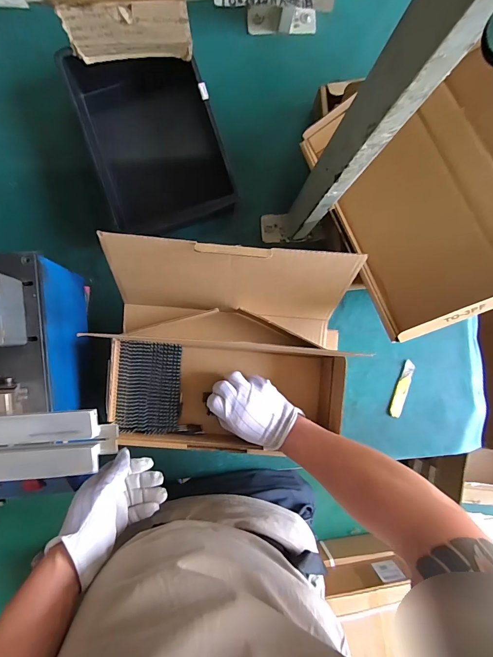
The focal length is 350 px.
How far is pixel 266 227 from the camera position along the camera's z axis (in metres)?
0.634

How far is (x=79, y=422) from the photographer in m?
0.293

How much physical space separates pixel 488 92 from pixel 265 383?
0.587m

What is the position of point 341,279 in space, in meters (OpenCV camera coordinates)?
(0.125, -0.063, 0.479)

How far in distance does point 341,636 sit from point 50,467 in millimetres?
349

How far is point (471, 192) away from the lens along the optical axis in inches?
19.24

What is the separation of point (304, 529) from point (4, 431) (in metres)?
0.403

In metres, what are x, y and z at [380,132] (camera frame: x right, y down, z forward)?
(0.115, -0.168, 0.322)

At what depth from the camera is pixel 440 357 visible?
0.652m

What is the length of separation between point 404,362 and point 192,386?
38.6cm

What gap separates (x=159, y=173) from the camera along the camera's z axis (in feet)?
2.082

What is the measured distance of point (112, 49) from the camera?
0.273m

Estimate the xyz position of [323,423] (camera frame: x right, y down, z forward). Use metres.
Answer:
(0.119, 0.149, 0.542)

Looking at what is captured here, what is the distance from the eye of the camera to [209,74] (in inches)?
24.74

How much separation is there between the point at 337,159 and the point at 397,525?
38.4cm

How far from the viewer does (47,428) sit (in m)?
0.290

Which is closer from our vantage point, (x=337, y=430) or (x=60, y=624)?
(x=60, y=624)

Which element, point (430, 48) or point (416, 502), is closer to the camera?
point (430, 48)

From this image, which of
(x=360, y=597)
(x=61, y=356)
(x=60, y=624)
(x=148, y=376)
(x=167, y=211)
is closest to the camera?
(x=60, y=624)

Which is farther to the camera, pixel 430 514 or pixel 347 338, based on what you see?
pixel 347 338

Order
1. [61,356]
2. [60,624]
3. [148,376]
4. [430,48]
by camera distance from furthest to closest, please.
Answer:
[148,376] → [61,356] → [60,624] → [430,48]

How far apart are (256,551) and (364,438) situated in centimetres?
33.4

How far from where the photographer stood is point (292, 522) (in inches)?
18.76
